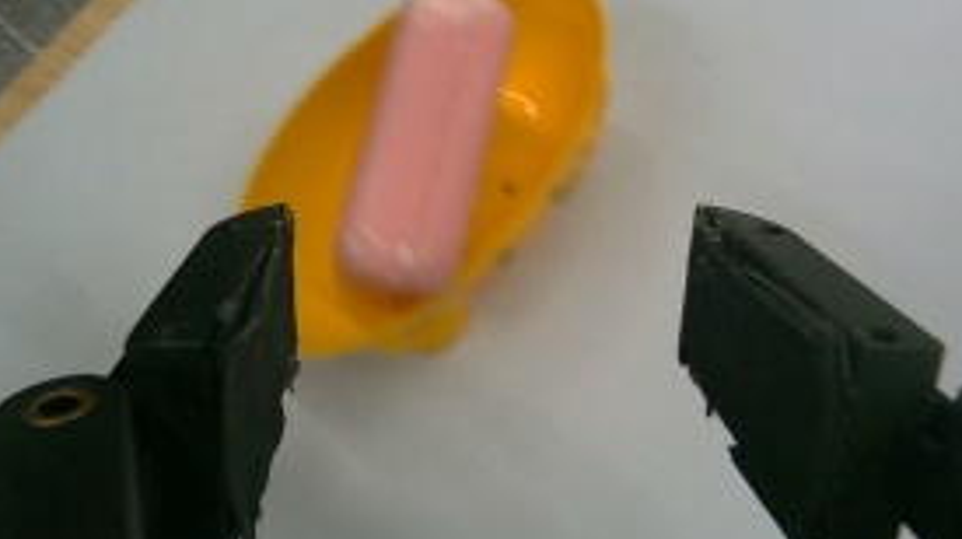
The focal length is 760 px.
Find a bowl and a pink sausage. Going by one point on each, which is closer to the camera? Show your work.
Bowl: pixel (561, 64), depth ≈ 22.8 cm
Pink sausage: pixel (425, 131), depth ≈ 19.4 cm
Comparison: 19.4 < 22.8
Answer: pink sausage
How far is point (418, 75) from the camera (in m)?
0.20
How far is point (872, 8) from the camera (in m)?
0.25
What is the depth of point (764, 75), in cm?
24.6
